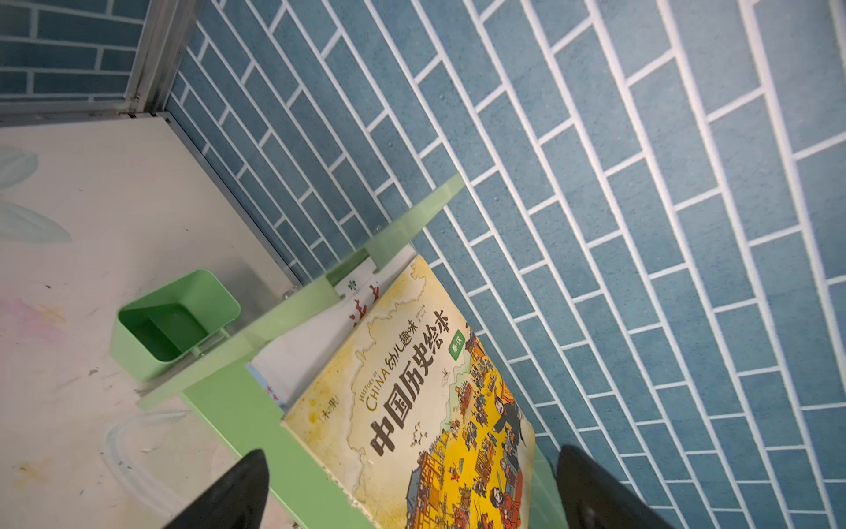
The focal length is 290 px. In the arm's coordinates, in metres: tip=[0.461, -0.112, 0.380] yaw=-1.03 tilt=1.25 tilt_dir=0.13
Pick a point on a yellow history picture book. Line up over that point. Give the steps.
Yellow history picture book: at (435, 413)
Going straight down, the gripper lands at: (117, 489)
Error right in the picture ≈ 0.126 m
Error up in the picture ≈ 0.045 m
Picture right, in the arm's axes = (cos(yaw), sin(yaw)) = (cos(-1.03), sin(-1.03)) = (0.515, -0.857)
Picture up, in the arm's axes = (-sin(yaw), cos(yaw)) = (0.857, 0.515)
Move = error right × picture right + error up × picture up = 0.126 × (0.515, -0.857) + 0.045 × (0.857, 0.515) = (0.103, -0.085) m
Target = tip + move = (0.461, -0.112) + (0.103, -0.085) = (0.564, -0.197) m
Distance to move = √(0.103² + (-0.085)²) = 0.134 m
Lined up already (within 0.02 m)? 0.134 ≥ 0.02, so no
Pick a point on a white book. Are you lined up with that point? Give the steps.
White book: at (311, 349)
Going straight down, the gripper lands at: (117, 489)
Error right in the picture ≈ 0.010 m
Error up in the picture ≈ 0.061 m
Picture right, in the arm's axes = (cos(yaw), sin(yaw)) = (cos(-1.03), sin(-1.03)) = (0.515, -0.857)
Picture up, in the arm's axes = (-sin(yaw), cos(yaw)) = (0.857, 0.515)
Move = error right × picture right + error up × picture up = 0.010 × (0.515, -0.857) + 0.061 × (0.857, 0.515) = (0.057, 0.023) m
Target = tip + move = (0.461, -0.112) + (0.057, 0.023) = (0.518, -0.089) m
Distance to move = √(0.057² + 0.023²) = 0.061 m
Lined up (within 0.02 m)? 0.061 ≥ 0.02, so no
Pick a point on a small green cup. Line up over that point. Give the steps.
Small green cup: at (175, 320)
Going straight down, the gripper lands at: (117, 489)
Error right in the picture ≈ -0.016 m, ignoring height (the point only appears right of the landing spot because of the viewpoint)
Error up in the picture ≈ 0.159 m
Picture right, in the arm's axes = (cos(yaw), sin(yaw)) = (cos(-1.03), sin(-1.03)) = (0.515, -0.857)
Picture up, in the arm's axes = (-sin(yaw), cos(yaw)) = (0.857, 0.515)
Move = error right × picture right + error up × picture up = -0.016 × (0.515, -0.857) + 0.159 × (0.857, 0.515) = (0.128, 0.096) m
Target = tip + move = (0.461, -0.112) + (0.128, 0.096) = (0.589, -0.016) m
Distance to move = √(0.128² + 0.096²) = 0.160 m
Lined up already (within 0.02 m)? 0.160 ≥ 0.02, so no
